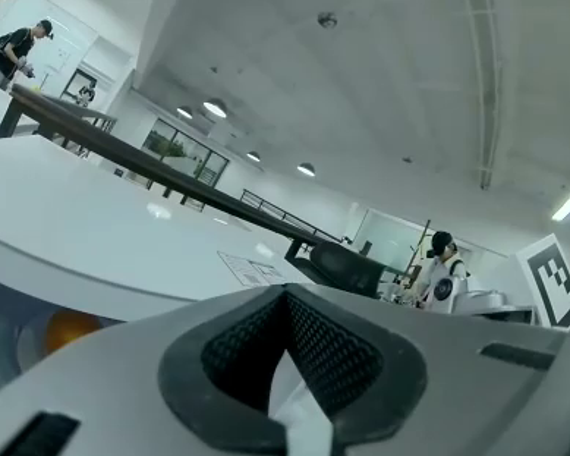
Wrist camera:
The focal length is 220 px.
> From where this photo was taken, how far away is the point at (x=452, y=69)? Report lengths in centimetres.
182.3 cm
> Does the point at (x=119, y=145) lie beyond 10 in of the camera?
yep
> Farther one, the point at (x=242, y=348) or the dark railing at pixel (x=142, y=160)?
the dark railing at pixel (x=142, y=160)
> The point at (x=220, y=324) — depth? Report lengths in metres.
0.079 m
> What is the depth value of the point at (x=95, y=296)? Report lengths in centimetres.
10.8 cm
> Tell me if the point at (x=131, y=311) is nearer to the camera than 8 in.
yep
